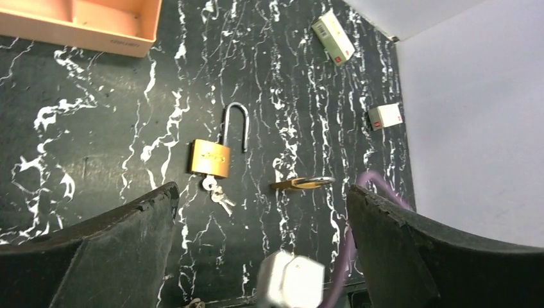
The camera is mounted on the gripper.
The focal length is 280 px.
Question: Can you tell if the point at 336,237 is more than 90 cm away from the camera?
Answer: No.

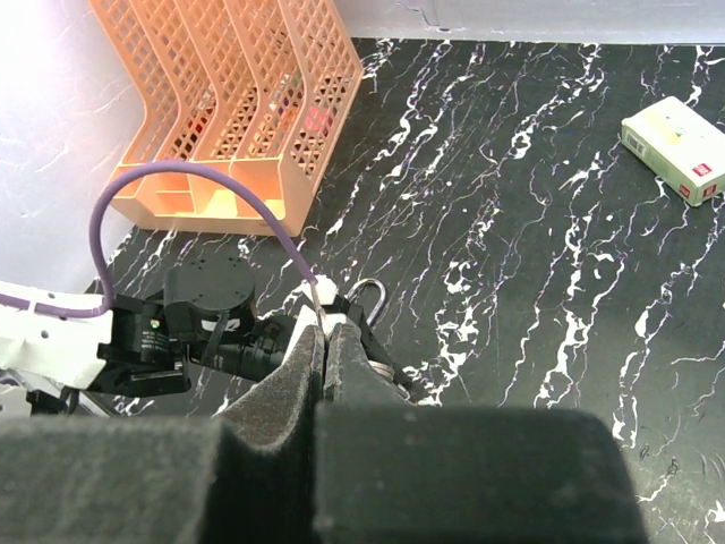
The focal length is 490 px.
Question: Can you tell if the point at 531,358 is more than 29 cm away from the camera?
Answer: Yes.

